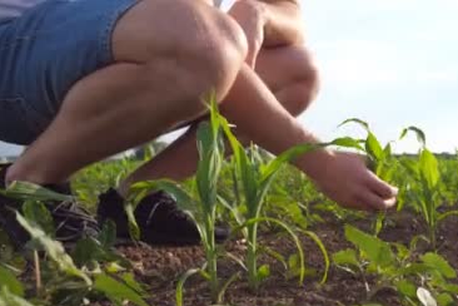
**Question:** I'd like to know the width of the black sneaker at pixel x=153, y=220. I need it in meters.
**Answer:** 0.1 m

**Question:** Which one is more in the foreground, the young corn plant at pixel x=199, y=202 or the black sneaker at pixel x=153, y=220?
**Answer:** The young corn plant

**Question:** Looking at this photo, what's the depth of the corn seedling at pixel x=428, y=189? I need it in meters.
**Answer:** 2.0 m

